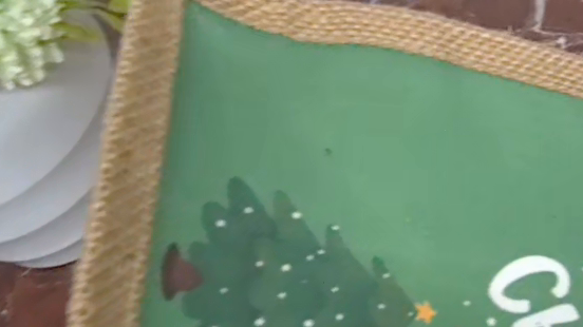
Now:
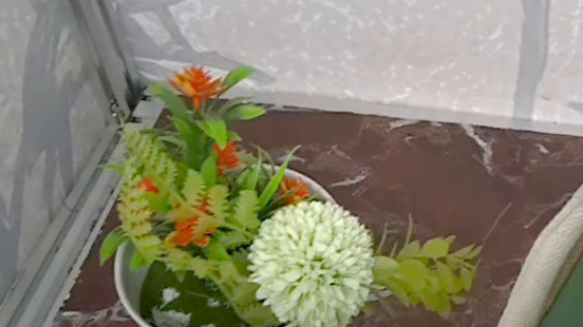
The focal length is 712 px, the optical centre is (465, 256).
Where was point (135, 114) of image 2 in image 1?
out of view
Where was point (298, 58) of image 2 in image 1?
out of view
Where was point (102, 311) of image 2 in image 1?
out of view
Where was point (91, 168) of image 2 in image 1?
out of view
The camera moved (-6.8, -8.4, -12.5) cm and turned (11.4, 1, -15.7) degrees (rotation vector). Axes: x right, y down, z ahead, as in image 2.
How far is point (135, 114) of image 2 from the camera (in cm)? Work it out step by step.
Match in image 1: out of view, so can't triangulate
Depth by eye ≈ 66.7 cm
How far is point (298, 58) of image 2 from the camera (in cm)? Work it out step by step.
Match in image 1: out of view, so can't triangulate
Depth by eye ≈ 66.7 cm
